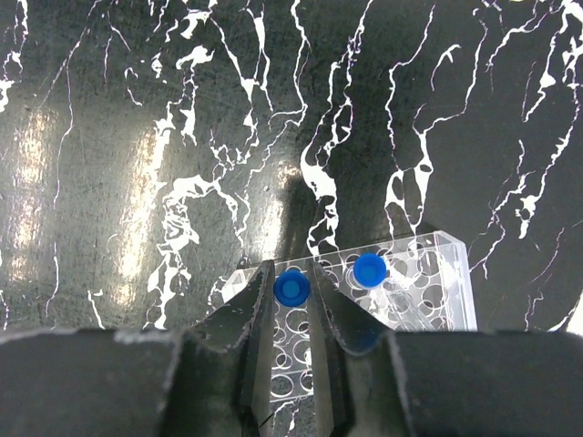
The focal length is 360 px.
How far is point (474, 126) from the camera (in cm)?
20.8
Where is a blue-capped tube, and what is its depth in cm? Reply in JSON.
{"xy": [291, 289], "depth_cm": 12.6}
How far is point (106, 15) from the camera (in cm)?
21.0
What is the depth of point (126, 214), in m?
0.230
